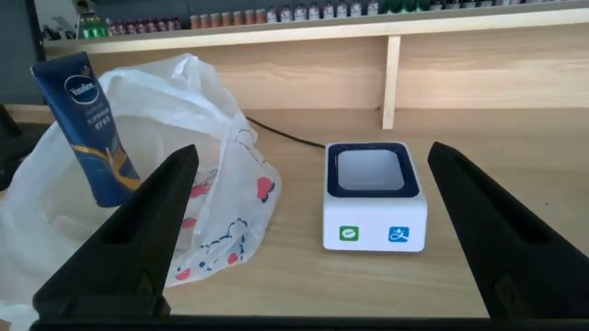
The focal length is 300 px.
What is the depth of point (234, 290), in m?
0.28
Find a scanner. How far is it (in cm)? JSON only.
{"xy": [374, 199], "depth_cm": 28.0}
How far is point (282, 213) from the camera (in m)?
0.36
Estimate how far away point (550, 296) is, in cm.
6.3
